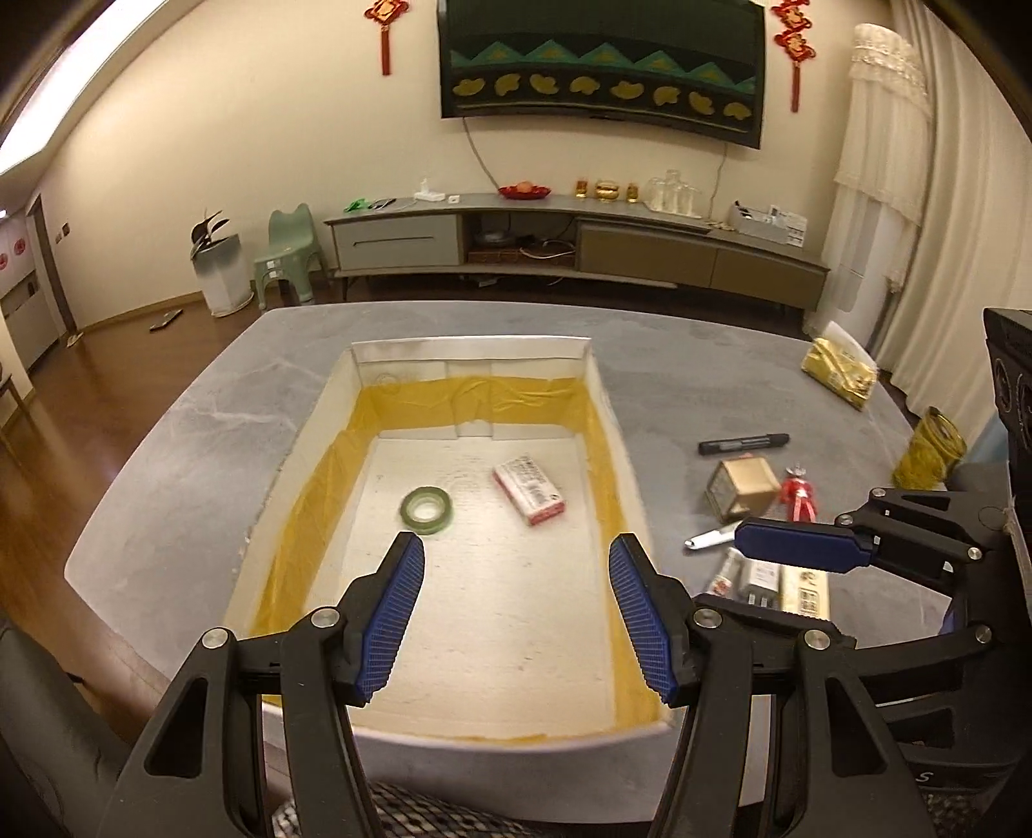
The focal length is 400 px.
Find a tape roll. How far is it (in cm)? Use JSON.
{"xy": [424, 510], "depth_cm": 34.8}
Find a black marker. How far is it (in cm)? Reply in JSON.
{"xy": [772, 440], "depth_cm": 40.0}
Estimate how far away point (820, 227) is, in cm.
138.1
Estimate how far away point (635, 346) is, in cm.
56.3
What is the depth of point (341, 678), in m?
0.061
